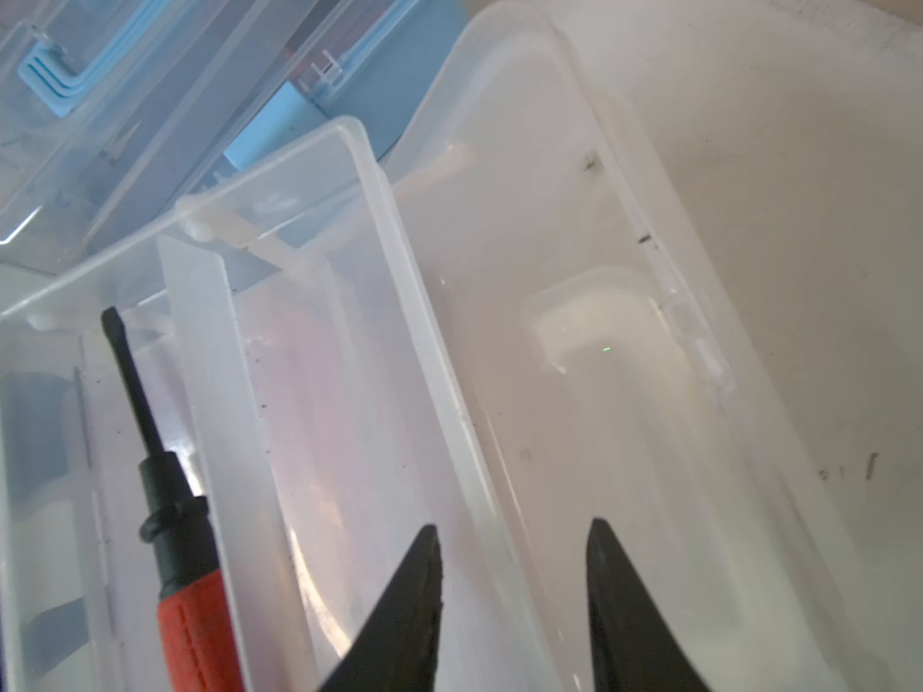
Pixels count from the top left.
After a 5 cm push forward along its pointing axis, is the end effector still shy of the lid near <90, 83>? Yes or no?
Yes
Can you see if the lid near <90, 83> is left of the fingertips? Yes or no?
Yes
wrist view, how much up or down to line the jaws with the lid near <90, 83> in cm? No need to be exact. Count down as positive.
-9
